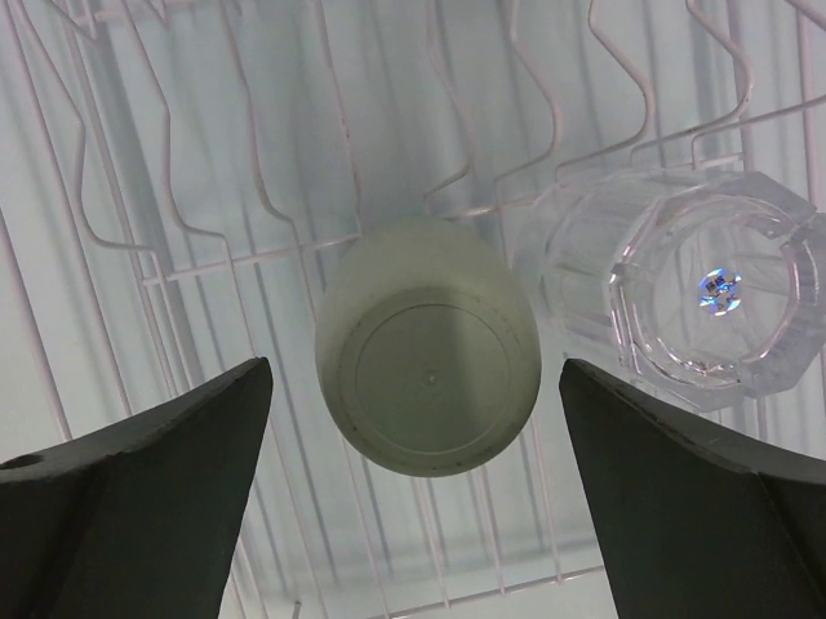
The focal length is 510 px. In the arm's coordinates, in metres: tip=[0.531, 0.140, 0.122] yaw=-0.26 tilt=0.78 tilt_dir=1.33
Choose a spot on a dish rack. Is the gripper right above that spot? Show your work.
Dish rack: pixel (201, 148)
Spot straight below the gripper: (414, 369)
Gap right in the image ≈ -0.103 m
Gap up in the image ≈ 0.085 m
Image right, in the arm's axes = (cos(yaw), sin(yaw)) = (cos(-0.26), sin(-0.26)) = (0.966, -0.257)
Image up, in the arm's axes = (-sin(yaw), cos(yaw)) = (0.257, 0.966)
Move = gap right × image right + gap up × image up = -0.103 × (0.966, -0.257) + 0.085 × (0.257, 0.966) = (-0.078, 0.109) m
Goal = tip + move = (0.531, 0.140) + (-0.078, 0.109) = (0.453, 0.249) m
Distance to move = √((-0.078)² + 0.109²) = 0.134 m
Lined up (within 0.02 m)? 0.134 ≥ 0.02, so no
